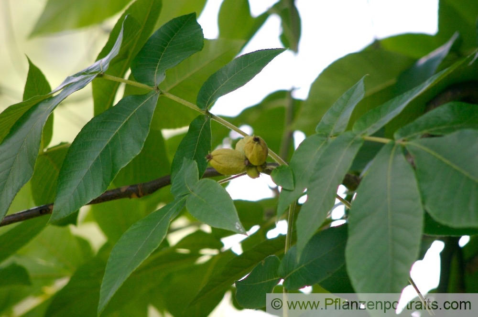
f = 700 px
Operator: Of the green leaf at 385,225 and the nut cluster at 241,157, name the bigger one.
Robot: The green leaf
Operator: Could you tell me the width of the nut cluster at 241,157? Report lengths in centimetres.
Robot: 2.6 centimeters
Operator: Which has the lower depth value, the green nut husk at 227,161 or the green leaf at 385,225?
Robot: The green leaf
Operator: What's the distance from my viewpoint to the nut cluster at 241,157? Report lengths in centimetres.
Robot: 48.7 centimeters
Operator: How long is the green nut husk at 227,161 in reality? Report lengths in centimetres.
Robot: 2.9 centimeters
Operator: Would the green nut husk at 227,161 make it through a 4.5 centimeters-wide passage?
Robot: Yes
